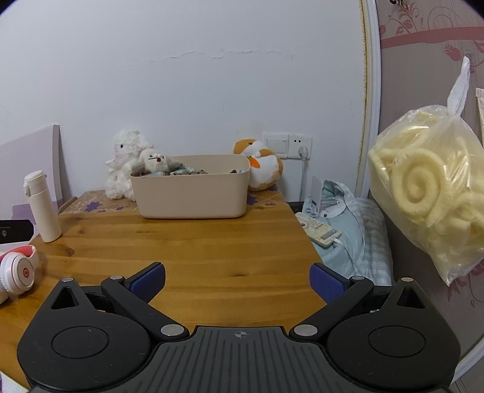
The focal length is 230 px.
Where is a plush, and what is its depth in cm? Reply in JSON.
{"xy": [266, 165], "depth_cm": 67.0}
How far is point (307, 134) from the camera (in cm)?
74.5
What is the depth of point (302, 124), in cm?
72.8
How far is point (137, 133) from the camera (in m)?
0.635
